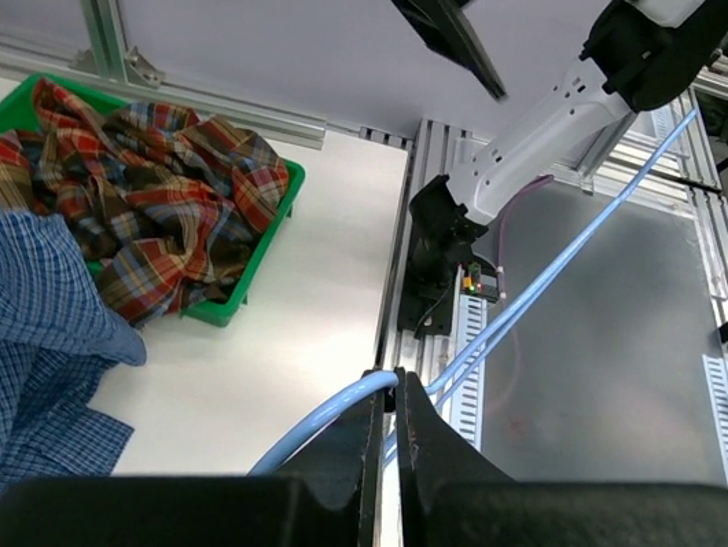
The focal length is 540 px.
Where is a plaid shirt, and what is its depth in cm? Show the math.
Location: (166, 195)
Opposite edges: (33, 99), (244, 269)
Apparent size = √((244 − 33)² + (269 − 99)²) = 271 px
True size ≈ 30.8 cm
Distance = focal length × true size / apparent size = 540 × 30.8 / 271 = 61.4 cm
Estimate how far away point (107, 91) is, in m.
0.744
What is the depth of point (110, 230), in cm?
57.1
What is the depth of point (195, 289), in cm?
59.3
